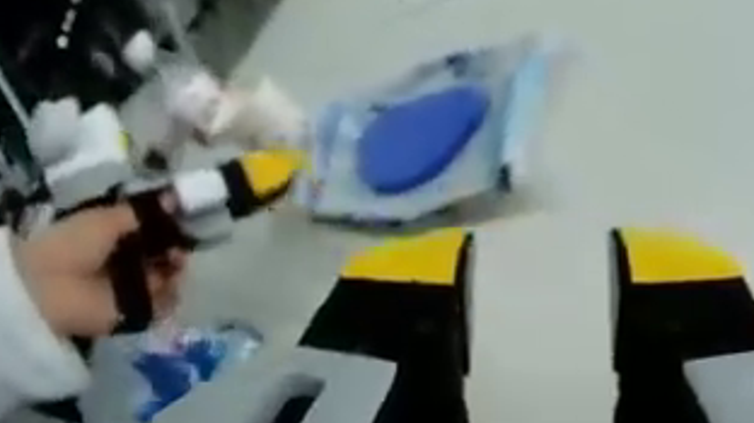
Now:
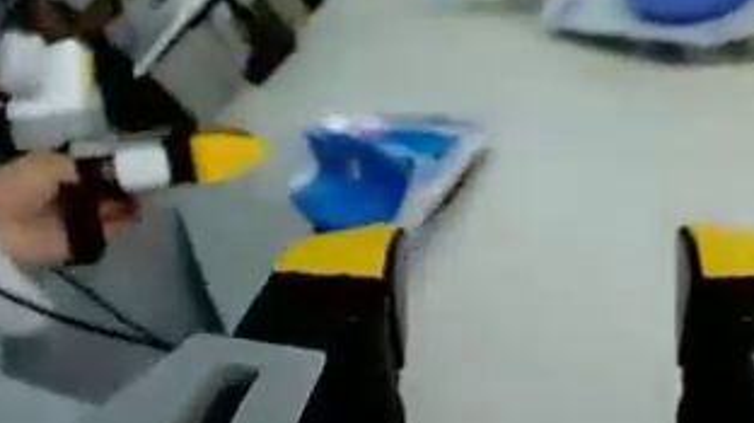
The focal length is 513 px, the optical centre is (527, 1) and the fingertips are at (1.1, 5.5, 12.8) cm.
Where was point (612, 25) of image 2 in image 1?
[344, 205]
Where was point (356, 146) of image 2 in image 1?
[158, 365]
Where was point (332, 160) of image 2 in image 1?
[155, 379]
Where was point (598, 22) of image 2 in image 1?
[334, 204]
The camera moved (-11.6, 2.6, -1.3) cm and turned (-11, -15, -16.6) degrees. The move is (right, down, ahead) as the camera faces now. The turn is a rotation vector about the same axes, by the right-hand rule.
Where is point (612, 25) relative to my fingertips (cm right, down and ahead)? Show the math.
Match in image 1: (344, 205)
Lens distortion: too large to triangulate
Depth by eye ≈ 34.7 cm
Right of the camera = (x - centre x) * depth / focal length = (612 - 527) * 34.7 / 513 = 5.7 cm
Down from the camera = (y - centre y) * depth / focal length = (25 - 1) * 34.7 / 513 = 1.6 cm
From the fingertips = (right, down, depth) - fingertips = (5.7, 1.6, 34.7) - (1.1, 5.5, 12.8) = (4.6, -3.9, 21.9) cm
Would the fingertips close on that exact spot? no
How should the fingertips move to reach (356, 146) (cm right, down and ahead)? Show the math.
Match in image 1: (158, 365)
Lens distortion: too large to triangulate
Depth by eye ≈ 32.1 cm
Right of the camera ≈ -11.5 cm
Down from the camera ≈ 9.8 cm
From the fingertips = (right, down, depth) - fingertips = (-11.5, 9.8, 32.1) - (1.1, 5.5, 12.8) = (-12.6, 4.3, 19.3) cm
Would the fingertips close on that exact spot? no
